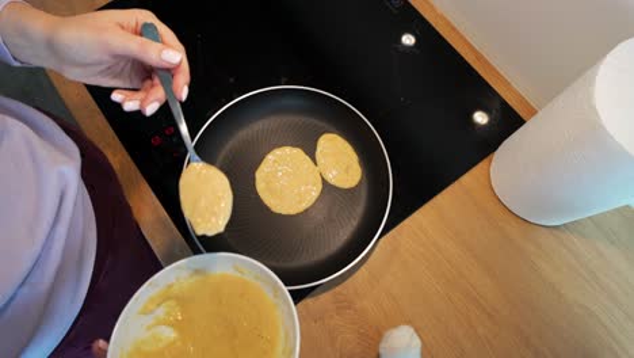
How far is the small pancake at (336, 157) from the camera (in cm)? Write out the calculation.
Opposite edges: (338, 134), (338, 187)
Real size ≈ 8.3 cm
Size in pixels = 187 - 134 = 53 px
Focal length ≈ 430 px
Depth = focal length × real size / size in pixels = 430 × 8.3 / 53 = 67.3 cm
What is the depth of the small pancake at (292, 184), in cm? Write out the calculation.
Opposite edges: (288, 145), (288, 215)
Real size ≈ 10.7 cm
Size in pixels = 215 - 145 = 70 px
Depth = focal length × real size / size in pixels = 430 × 10.7 / 70 = 65.7 cm
